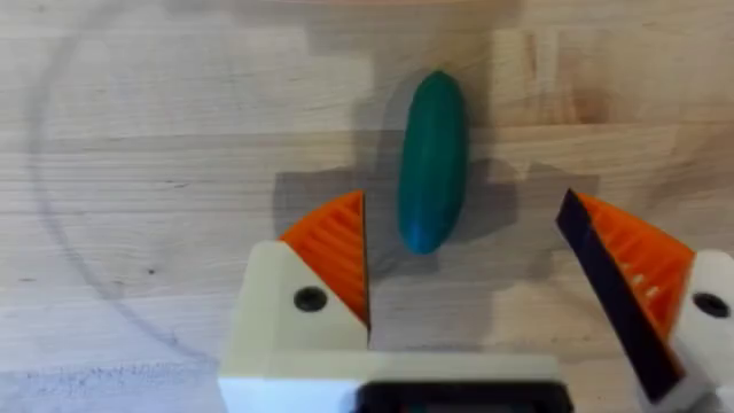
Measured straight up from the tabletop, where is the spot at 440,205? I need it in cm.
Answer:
Its height is 3.5 cm.
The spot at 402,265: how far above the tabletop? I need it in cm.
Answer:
It's 0.0 cm up.
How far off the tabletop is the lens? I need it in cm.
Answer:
The camera is at 20.6 cm.
